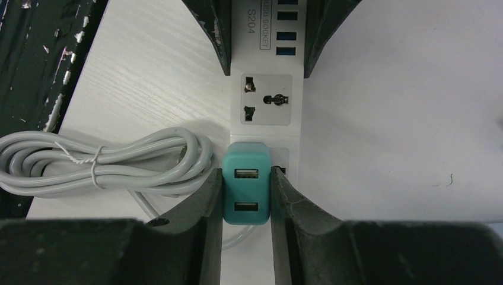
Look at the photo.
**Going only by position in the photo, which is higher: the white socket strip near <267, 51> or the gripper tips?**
The white socket strip near <267, 51>

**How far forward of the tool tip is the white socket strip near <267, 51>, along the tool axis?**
About 69 millimeters

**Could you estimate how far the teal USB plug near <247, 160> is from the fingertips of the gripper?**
About 19 millimeters

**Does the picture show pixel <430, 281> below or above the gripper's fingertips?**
Below

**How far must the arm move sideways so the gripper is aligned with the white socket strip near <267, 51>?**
13 millimeters right

